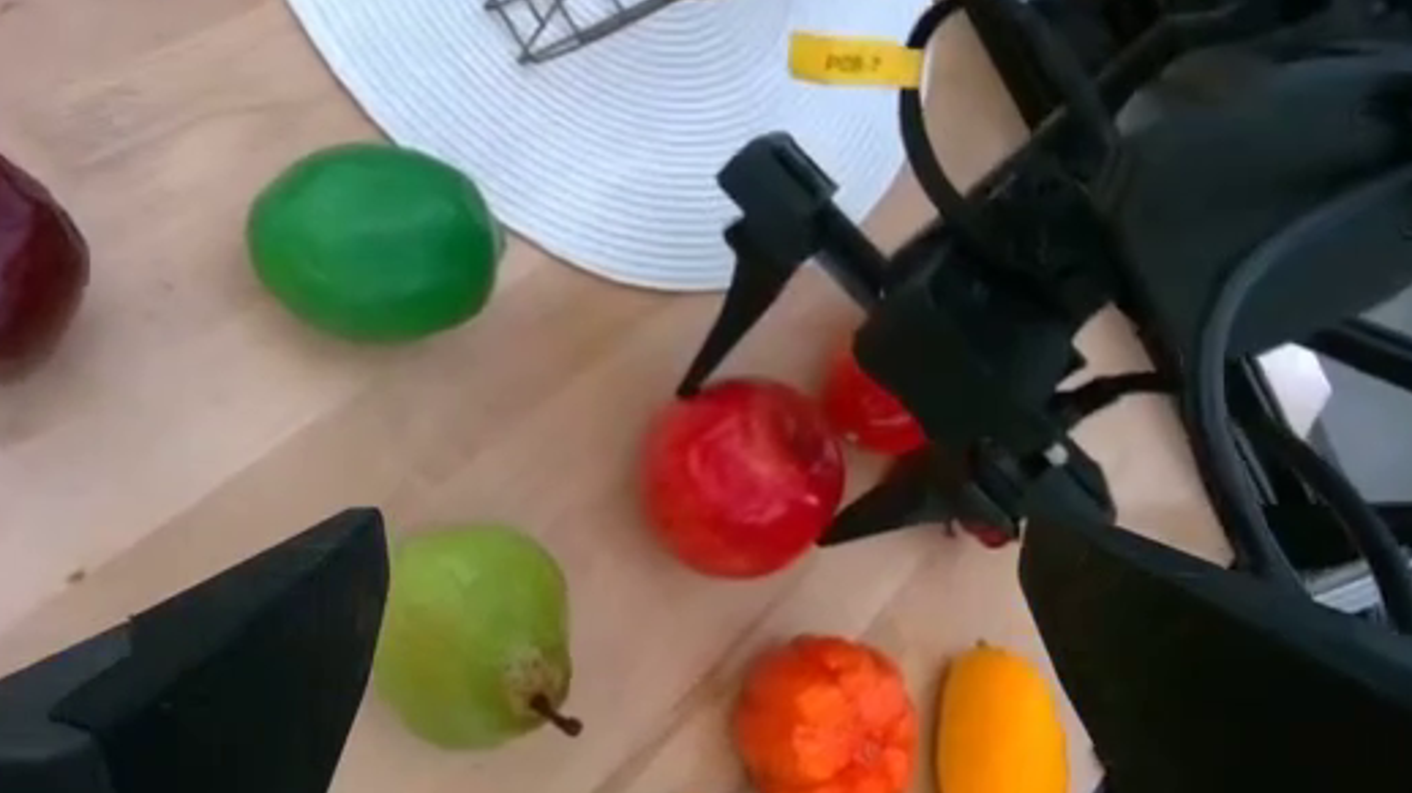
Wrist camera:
Looking from the camera, should the label 'the pebbled green lime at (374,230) is on the left of the dark red apple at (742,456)' be rejected?
no
Of the pebbled green lime and the dark red apple, how many sit further left in the photo than the dark red apple: none or one?
one
With pixel rows counted downward from the top edge, which has the smaller row number, the pebbled green lime or the dark red apple?
the pebbled green lime
